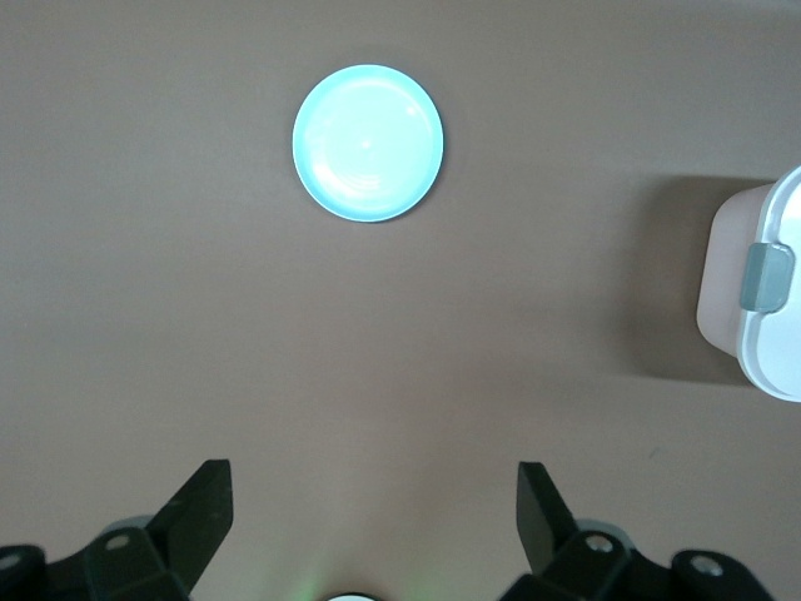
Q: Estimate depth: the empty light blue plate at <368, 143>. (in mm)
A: 598 mm
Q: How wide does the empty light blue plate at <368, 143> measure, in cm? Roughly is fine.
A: 19 cm
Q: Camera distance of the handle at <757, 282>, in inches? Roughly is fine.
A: 18 in
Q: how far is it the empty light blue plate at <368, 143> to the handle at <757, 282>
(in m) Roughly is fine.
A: 0.44 m
